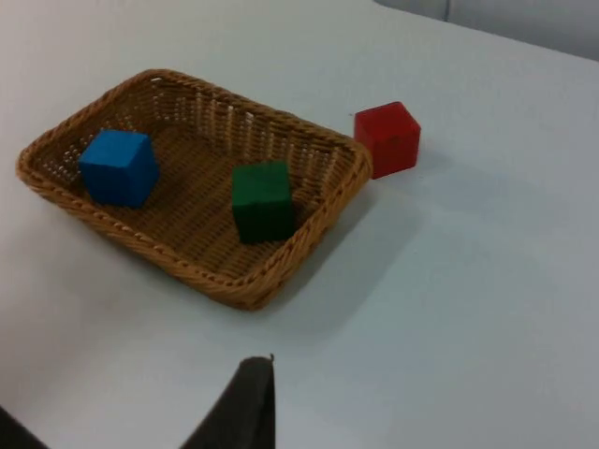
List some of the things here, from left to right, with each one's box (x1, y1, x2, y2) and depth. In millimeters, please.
- brown wicker basket: [17, 70, 373, 310]; 599 mm
- blue cube: [79, 130, 159, 208]; 510 mm
- green cube: [232, 162, 295, 243]; 471 mm
- red cube: [355, 102, 421, 179]; 533 mm

